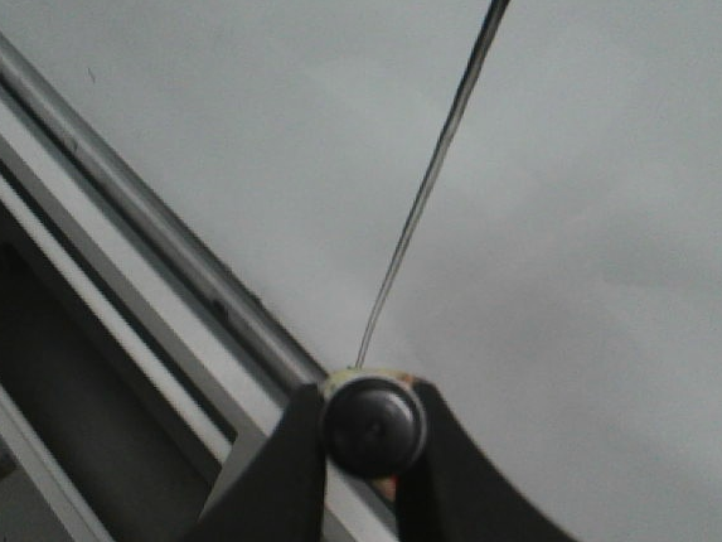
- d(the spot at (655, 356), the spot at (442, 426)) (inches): 3.6
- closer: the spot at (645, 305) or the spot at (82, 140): spot at (645, 305)
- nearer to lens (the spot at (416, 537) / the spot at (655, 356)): spot at (416, 537)
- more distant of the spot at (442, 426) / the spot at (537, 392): spot at (537, 392)
